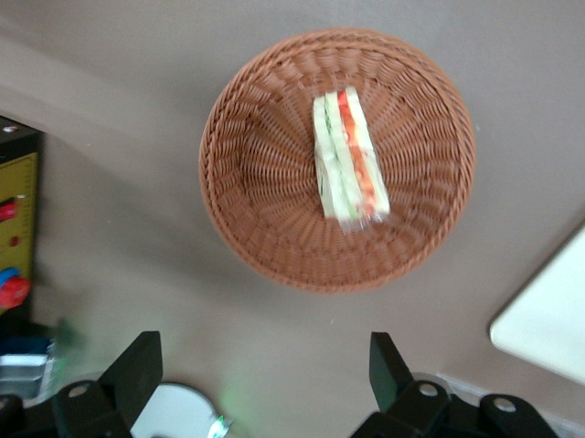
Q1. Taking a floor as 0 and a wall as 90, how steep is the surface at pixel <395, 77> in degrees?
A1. 58°

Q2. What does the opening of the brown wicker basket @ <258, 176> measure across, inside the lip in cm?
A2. 27.4 cm

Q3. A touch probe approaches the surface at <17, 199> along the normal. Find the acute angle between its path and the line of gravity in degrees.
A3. 90°

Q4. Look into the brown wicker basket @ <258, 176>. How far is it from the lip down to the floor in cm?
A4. 4.7 cm

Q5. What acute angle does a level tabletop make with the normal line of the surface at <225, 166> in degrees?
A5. 24°

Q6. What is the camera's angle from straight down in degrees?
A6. 26°

